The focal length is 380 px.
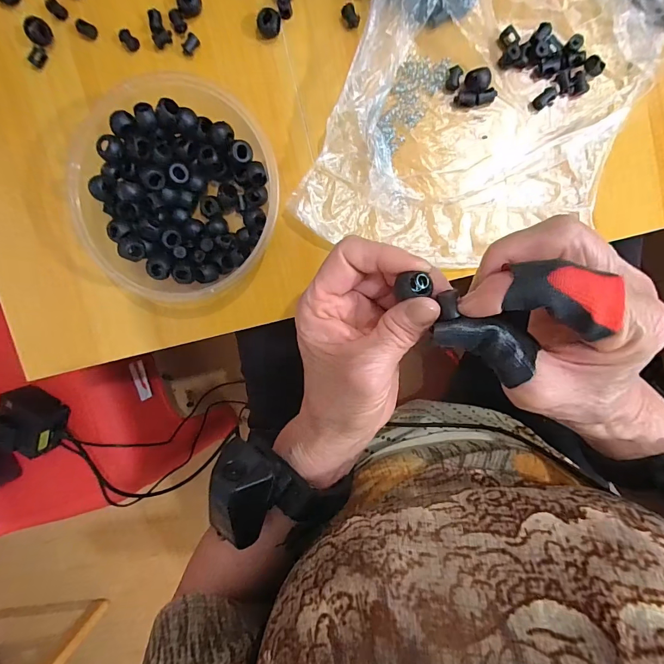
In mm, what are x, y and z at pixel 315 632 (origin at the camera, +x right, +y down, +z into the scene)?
(-7, 125, 158)

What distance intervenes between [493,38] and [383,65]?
0.279ft

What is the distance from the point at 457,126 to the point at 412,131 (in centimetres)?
3.4

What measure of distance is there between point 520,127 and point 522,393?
21.4 centimetres

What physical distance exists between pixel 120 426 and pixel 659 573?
61.2 centimetres

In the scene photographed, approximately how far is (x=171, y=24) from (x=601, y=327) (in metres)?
0.35

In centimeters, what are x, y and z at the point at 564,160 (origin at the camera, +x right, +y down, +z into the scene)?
(16.9, -12.4, 27.6)

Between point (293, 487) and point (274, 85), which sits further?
point (274, 85)

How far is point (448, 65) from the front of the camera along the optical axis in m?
0.28

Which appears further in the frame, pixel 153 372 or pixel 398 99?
pixel 153 372

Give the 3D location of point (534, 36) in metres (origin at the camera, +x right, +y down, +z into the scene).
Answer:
(0.143, -0.209, 0.268)

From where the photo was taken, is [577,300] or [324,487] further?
[324,487]

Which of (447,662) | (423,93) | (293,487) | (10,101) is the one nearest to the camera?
(447,662)

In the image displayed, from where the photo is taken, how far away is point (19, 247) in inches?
12.69

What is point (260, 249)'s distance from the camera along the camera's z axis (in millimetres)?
259

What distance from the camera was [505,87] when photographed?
27.7 centimetres

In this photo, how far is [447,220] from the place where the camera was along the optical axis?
0.29m

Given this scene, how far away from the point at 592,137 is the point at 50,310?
0.46 m

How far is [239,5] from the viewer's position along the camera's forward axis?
0.28 metres

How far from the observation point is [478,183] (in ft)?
0.94

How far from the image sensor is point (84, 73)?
11.88 inches

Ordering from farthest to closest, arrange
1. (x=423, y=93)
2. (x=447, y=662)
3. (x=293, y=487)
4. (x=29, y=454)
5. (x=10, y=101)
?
(x=29, y=454), (x=10, y=101), (x=423, y=93), (x=293, y=487), (x=447, y=662)

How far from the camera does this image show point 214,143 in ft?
0.90
